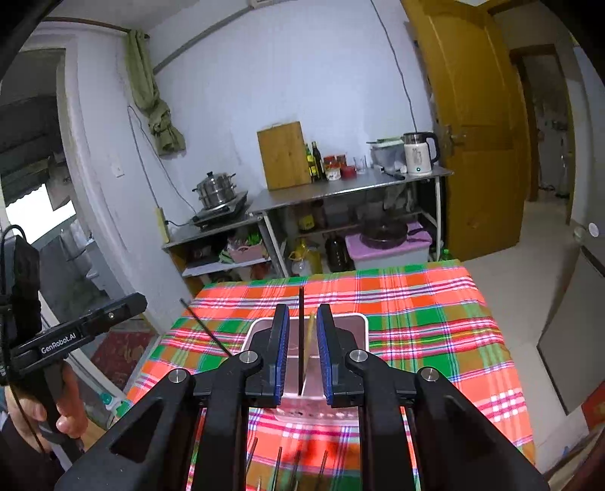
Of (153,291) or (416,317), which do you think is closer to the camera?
(416,317)

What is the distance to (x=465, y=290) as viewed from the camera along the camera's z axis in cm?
39.6

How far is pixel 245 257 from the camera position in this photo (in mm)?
1399

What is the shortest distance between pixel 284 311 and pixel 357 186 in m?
1.190

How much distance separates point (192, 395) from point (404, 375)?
0.241 ft

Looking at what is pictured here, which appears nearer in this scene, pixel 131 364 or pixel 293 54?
pixel 293 54

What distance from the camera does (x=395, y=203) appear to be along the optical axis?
58.81 inches

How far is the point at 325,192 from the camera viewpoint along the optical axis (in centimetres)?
122.9

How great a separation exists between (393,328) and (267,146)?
1475 millimetres

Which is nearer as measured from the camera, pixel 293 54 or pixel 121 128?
pixel 121 128

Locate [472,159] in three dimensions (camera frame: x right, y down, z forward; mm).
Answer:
(1080, -588, 1081)

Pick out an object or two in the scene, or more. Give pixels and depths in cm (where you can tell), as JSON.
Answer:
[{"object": "pink holder", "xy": [361, 325], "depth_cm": 26.0}, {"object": "wooden chopstick", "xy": [311, 332]}, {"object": "plaid tablecloth", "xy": [435, 314], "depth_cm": 36.9}]

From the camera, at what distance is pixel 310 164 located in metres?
1.503

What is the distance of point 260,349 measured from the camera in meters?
0.084

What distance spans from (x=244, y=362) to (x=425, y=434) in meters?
0.065

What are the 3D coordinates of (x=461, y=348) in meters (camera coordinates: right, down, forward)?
(0.261, 0.155, 0.287)

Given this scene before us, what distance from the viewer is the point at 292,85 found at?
50.86 inches

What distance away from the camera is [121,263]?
1.068 meters
